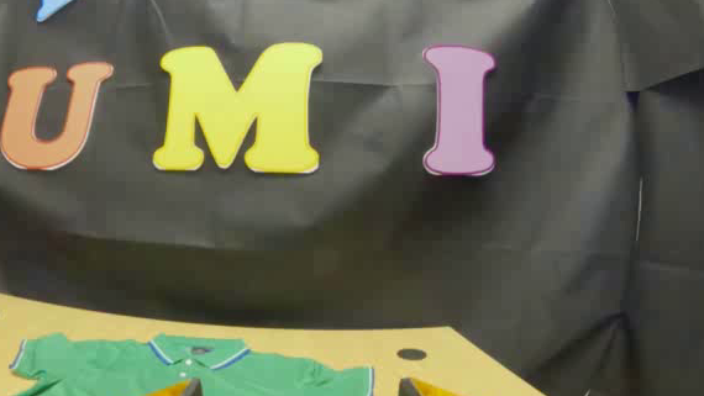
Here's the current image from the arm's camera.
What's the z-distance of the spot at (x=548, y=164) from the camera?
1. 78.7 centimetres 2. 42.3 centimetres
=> 1
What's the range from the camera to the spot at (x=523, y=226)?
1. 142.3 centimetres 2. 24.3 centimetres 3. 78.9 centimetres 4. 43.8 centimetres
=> 3
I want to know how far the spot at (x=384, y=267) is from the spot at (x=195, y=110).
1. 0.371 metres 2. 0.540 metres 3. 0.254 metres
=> 2
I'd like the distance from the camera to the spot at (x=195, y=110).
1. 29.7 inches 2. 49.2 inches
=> 1
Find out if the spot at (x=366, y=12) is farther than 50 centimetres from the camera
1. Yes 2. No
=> 1
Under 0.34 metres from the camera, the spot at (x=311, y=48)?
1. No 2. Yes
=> 1
